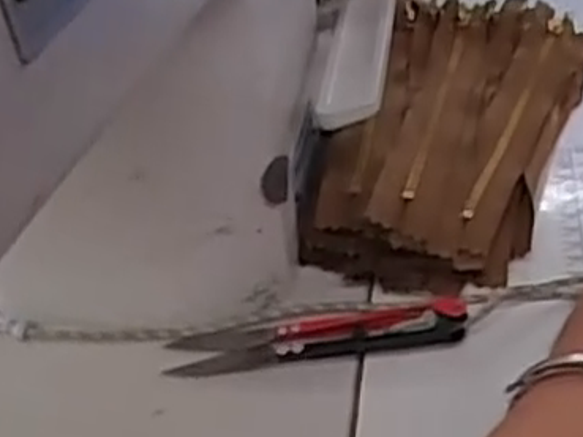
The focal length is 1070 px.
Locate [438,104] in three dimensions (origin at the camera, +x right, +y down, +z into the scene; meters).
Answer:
(0.067, -0.051, 0.478)

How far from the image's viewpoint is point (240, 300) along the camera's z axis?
1.293ft

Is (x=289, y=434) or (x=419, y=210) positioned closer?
(x=289, y=434)

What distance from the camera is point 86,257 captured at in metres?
0.385

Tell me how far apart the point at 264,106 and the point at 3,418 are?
0.447ft

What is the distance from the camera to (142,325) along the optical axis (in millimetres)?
394

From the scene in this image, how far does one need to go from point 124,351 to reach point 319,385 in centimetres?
7.5

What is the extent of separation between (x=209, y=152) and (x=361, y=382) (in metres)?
0.093

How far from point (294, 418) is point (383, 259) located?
0.255 feet

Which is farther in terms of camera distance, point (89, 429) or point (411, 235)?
point (411, 235)

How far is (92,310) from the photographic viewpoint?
1.297ft

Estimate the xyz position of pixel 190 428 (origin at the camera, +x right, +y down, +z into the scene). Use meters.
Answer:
(-0.033, 0.069, 0.358)

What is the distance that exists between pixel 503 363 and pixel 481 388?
0.048 feet

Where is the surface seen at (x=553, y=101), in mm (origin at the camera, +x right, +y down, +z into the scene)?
(126, -56, 505)

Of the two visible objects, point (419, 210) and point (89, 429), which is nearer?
point (89, 429)

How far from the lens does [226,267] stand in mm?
386

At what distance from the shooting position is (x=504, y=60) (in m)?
0.522

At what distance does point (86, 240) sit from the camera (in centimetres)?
38.1

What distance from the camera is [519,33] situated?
537mm

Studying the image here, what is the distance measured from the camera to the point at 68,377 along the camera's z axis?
0.377 m

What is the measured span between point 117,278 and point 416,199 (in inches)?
4.63
